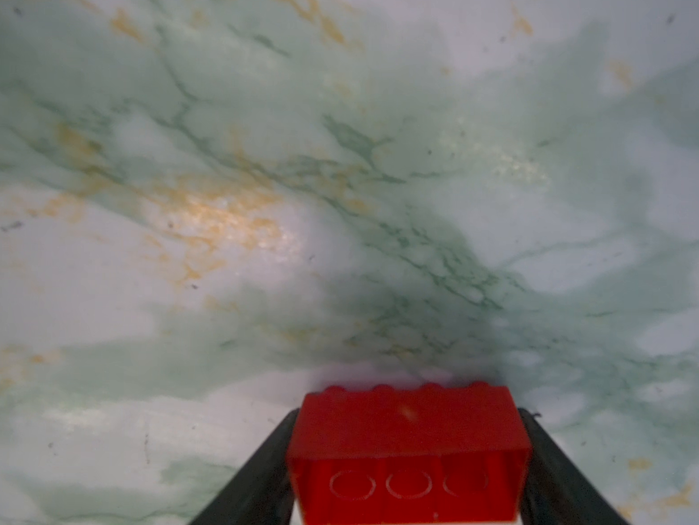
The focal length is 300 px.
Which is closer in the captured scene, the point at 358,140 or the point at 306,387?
the point at 358,140

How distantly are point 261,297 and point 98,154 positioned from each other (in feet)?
0.158

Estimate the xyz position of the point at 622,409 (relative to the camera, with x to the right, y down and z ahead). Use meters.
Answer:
(0.096, 0.049, 0.091)

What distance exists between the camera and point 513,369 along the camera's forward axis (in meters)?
0.090

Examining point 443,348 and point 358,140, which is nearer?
point 358,140

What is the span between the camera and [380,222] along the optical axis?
0.255ft

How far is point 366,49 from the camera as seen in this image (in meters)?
0.063

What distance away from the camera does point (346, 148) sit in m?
0.072

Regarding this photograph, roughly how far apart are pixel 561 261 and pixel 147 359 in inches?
5.06

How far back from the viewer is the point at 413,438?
79mm

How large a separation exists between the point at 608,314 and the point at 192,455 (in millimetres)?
152

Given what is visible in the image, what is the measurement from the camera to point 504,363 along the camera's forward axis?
0.090 meters

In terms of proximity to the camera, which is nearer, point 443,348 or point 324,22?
point 324,22

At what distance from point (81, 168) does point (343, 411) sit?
0.088 m

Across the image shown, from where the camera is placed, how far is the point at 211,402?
0.371ft

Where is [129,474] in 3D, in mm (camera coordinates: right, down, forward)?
(-82, 76, 135)

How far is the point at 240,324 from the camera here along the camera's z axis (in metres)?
0.098

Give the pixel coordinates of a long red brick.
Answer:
[409, 440]
